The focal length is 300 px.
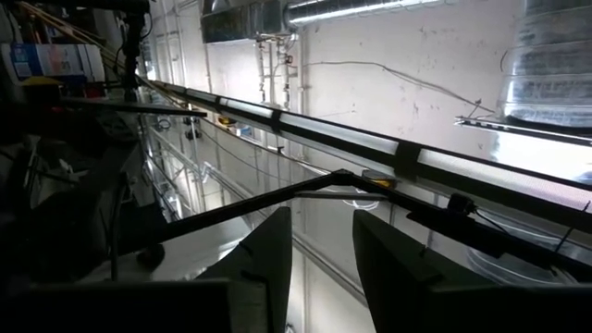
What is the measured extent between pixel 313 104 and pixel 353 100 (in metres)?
0.571

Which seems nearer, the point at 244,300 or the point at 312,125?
the point at 244,300

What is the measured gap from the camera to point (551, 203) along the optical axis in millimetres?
907

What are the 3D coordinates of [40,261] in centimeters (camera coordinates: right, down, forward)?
(-21.0, 7.5, 24.0)

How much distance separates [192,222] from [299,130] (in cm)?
137.0

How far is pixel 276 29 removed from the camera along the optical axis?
116.76 inches

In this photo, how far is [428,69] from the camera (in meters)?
2.146

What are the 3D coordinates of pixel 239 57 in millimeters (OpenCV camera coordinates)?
(-791, -1478, 3969)

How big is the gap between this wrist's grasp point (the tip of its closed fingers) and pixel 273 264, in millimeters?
45

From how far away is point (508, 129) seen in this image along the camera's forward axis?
4.561ft

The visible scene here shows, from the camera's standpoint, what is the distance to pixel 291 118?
2.243m

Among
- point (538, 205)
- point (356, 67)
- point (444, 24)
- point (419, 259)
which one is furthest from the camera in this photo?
point (356, 67)

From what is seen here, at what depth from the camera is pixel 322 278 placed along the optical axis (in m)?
3.808

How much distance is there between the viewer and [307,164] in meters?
3.024

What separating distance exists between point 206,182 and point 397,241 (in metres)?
5.371

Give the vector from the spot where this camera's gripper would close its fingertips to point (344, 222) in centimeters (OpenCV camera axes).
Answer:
(49.2, 56.5, 317.2)

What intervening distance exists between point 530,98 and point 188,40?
16.488 ft

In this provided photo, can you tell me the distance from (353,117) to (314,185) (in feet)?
6.016

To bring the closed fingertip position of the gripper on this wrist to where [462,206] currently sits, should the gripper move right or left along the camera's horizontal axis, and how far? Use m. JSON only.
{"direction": "right", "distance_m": 0.417}

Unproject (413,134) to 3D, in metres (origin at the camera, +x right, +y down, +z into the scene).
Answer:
(0.894, -0.269, 2.337)

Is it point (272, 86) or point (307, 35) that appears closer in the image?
point (307, 35)

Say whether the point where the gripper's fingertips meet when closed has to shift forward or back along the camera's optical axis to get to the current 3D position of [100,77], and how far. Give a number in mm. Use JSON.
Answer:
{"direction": "forward", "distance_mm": 810}

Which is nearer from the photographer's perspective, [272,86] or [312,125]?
[312,125]

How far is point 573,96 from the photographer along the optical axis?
1179 mm

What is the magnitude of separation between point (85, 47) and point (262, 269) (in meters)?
1.100

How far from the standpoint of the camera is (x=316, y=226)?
12.114 ft

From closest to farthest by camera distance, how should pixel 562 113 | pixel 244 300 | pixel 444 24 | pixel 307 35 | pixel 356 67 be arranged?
1. pixel 244 300
2. pixel 562 113
3. pixel 444 24
4. pixel 356 67
5. pixel 307 35
